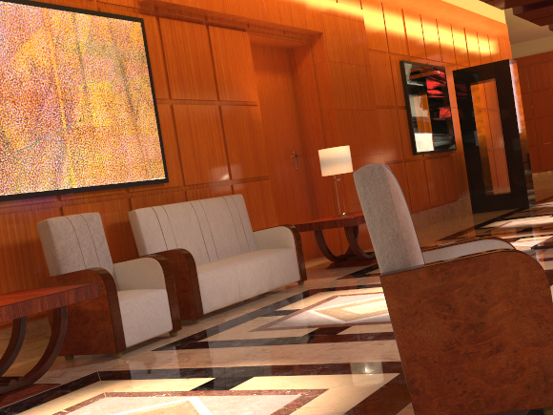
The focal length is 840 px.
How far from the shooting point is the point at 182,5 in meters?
7.87

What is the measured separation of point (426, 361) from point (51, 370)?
126 inches

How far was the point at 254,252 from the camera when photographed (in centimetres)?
755

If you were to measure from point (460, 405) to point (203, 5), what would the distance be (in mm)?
6017

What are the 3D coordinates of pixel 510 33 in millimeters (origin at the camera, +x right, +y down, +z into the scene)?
(6415, -4751, 23180)

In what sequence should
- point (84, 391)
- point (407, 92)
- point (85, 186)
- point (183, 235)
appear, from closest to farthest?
1. point (84, 391)
2. point (85, 186)
3. point (183, 235)
4. point (407, 92)

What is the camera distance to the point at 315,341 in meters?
5.01

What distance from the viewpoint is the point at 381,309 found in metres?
5.80

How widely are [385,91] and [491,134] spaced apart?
5320mm

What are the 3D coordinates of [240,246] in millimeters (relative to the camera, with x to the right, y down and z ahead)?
(-328, 360, 7766)

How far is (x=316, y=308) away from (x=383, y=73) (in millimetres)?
6700

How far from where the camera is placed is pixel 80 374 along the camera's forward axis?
5096mm

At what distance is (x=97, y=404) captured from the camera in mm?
4214

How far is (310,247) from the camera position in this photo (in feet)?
34.5

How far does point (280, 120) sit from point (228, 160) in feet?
6.36

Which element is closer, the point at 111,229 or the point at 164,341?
the point at 164,341

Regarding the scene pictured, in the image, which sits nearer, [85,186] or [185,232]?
[85,186]

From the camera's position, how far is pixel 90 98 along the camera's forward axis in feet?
22.2

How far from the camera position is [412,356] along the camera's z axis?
2931 mm

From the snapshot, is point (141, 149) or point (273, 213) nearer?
point (141, 149)

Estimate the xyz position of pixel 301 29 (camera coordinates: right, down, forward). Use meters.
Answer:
(0.30, -2.08, 9.94)

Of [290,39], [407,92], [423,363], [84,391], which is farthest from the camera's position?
[407,92]

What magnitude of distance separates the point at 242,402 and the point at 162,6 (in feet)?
16.1
